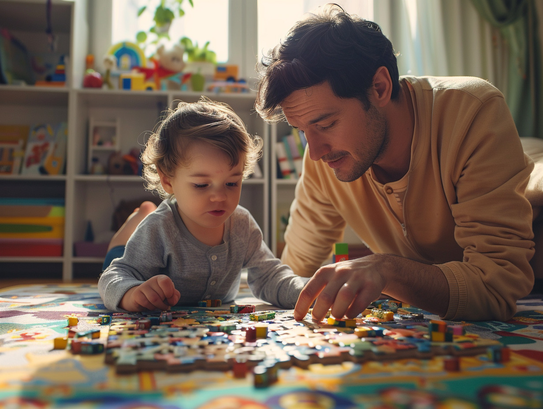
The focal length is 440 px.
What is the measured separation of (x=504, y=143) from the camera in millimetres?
1093

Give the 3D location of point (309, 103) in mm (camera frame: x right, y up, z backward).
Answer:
(102, 273, -1198)

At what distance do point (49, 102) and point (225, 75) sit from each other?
1.16m

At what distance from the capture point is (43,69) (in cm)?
290

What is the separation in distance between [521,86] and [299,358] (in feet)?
9.41

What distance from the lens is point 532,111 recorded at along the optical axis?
2.75 meters

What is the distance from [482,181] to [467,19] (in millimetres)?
2511

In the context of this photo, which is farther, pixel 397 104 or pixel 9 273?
pixel 9 273

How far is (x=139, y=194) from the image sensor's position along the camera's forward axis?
2971 millimetres

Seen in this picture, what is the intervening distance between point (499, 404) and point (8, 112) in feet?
10.6

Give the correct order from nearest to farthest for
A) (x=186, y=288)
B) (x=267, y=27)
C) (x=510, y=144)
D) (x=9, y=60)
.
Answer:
(x=510, y=144), (x=186, y=288), (x=9, y=60), (x=267, y=27)

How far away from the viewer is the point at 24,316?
3.56ft

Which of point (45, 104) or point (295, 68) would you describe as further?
point (45, 104)

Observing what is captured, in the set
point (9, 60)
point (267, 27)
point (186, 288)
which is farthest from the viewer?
point (267, 27)

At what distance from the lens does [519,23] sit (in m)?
2.85

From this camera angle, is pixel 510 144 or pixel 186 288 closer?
pixel 510 144

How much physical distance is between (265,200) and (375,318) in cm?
184

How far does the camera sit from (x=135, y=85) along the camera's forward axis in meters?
2.81

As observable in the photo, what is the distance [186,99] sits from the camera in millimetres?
2812

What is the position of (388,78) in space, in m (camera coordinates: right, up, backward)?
(0.34, 0.37, -1.28)

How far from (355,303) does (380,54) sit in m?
0.80

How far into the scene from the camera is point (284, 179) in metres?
2.83

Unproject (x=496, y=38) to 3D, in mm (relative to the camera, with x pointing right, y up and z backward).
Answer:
(1537, 1136, -3025)
